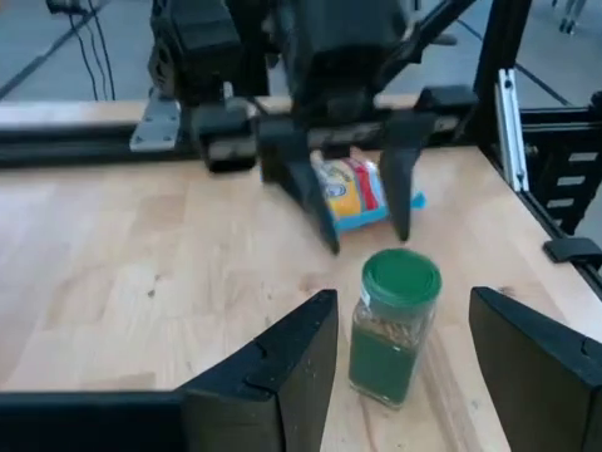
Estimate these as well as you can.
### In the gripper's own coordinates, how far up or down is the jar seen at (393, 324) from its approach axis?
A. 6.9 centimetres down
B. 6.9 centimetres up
A.

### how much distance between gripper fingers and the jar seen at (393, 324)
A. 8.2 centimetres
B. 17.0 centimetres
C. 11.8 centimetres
C.

